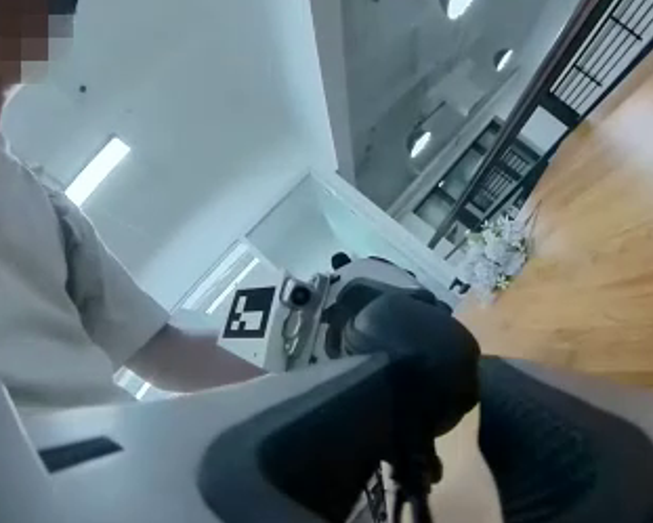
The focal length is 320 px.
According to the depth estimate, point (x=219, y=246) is 3.32 metres from the camera.
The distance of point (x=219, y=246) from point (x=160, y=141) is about 1.28 metres.
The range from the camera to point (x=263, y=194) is 3.16 metres.
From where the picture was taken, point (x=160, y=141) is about 2.27 metres away.
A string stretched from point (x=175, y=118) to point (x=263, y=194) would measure 1.14 metres.
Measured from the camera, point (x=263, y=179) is 3.18 metres away.
